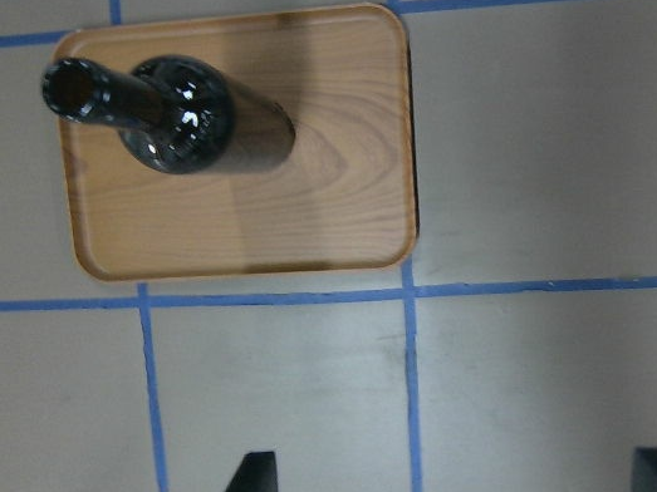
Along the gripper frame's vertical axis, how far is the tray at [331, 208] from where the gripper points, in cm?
The up/down offset of the tray at [331, 208] from the tool axis, in the gripper's frame, is 6.1 cm up.
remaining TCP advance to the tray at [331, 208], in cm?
The along-axis distance from the fingertips to the tray at [331, 208] works out to 35.2 cm.
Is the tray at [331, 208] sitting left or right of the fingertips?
Compared with the jaws, the tray at [331, 208] is off to the left.
